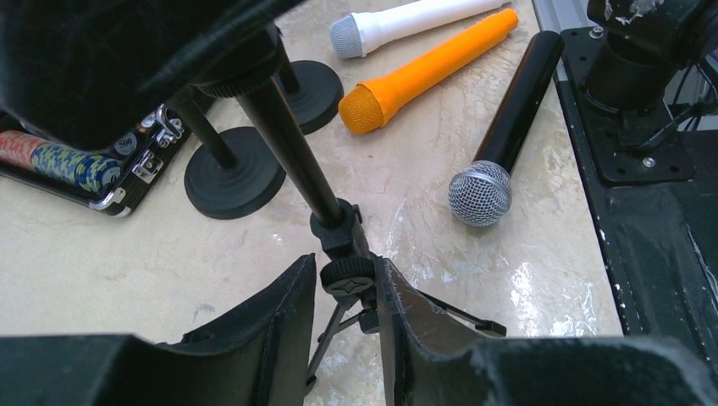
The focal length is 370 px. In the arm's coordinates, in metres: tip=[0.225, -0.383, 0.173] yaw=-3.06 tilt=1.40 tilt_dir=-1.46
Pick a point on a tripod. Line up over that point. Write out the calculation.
Tripod: pixel (240, 79)
Spot straight below the gripper: (344, 265)
Offset right in the picture ≈ 0.001 m
Offset up in the picture ≈ 0.002 m
Picture right, in the arm's axes = (cos(yaw), sin(yaw)) = (cos(-3.06), sin(-3.06)) = (-0.997, -0.082)
Picture up, in the arm's axes = (-sin(yaw), cos(yaw)) = (0.082, -0.997)
Move = offset right · picture right + offset up · picture up = 0.001 · (-0.997, -0.082) + 0.002 · (0.082, -0.997) = (-0.001, -0.002) m
Goal = tip + move = (0.225, -0.383) + (-0.001, -0.002) = (0.224, -0.385) m
Distance to move = √((-0.001)² + (-0.002)²) = 0.002 m
Already lined up (within 0.02 m)? 0.002 < 0.02, so yes
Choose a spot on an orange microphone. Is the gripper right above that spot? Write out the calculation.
Orange microphone: pixel (380, 95)
Spot straight below the gripper: (344, 265)
Offset right in the picture ≈ 0.005 m
Offset up in the picture ≈ 0.219 m
Picture right, in the arm's axes = (cos(yaw), sin(yaw)) = (cos(-3.06), sin(-3.06)) = (-0.997, -0.082)
Picture up, in the arm's axes = (-sin(yaw), cos(yaw)) = (0.082, -0.997)
Move = offset right · picture right + offset up · picture up = 0.005 · (-0.997, -0.082) + 0.219 · (0.082, -0.997) = (0.013, -0.219) m
Goal = tip + move = (0.225, -0.383) + (0.013, -0.219) = (0.238, -0.602) m
Distance to move = √(0.013² + (-0.219)²) = 0.219 m
Lined up (within 0.02 m)? 0.219 ≥ 0.02, so no
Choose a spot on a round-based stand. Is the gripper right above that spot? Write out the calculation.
Round-based stand: pixel (312, 101)
Spot straight below the gripper: (344, 265)
Offset right in the picture ≈ -0.074 m
Offset up in the picture ≈ 0.254 m
Picture right, in the arm's axes = (cos(yaw), sin(yaw)) = (cos(-3.06), sin(-3.06)) = (-0.997, -0.082)
Picture up, in the arm's axes = (-sin(yaw), cos(yaw)) = (0.082, -0.997)
Move = offset right · picture right + offset up · picture up = -0.074 · (-0.997, -0.082) + 0.254 · (0.082, -0.997) = (0.095, -0.247) m
Goal = tip + move = (0.225, -0.383) + (0.095, -0.247) = (0.320, -0.630) m
Distance to move = √(0.095² + (-0.247)²) = 0.265 m
Lined up (within 0.02 m)? 0.265 ≥ 0.02, so no
